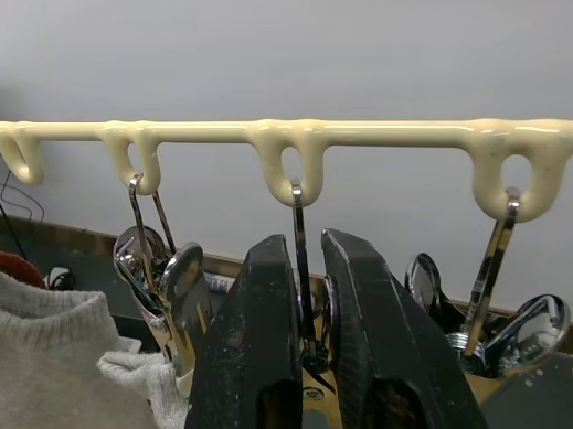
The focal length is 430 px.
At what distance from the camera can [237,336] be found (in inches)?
2.60

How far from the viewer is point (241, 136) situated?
112 mm

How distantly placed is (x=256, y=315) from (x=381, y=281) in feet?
0.076

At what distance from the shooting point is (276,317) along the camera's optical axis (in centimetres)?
6.9

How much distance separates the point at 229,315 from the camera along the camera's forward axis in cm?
7.1

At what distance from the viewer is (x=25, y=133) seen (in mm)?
131

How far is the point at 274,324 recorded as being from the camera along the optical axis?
0.067m

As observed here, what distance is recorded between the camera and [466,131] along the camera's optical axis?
0.097 m

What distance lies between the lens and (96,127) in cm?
13.0

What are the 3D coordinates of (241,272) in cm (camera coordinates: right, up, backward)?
(-0.9, -1.1, -8.2)

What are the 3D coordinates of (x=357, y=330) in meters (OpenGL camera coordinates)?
(0.011, -0.018, -0.070)

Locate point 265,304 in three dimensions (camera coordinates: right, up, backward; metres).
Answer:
(-0.004, -0.015, -0.071)

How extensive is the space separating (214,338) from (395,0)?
2.478ft

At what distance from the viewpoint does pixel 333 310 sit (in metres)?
0.081
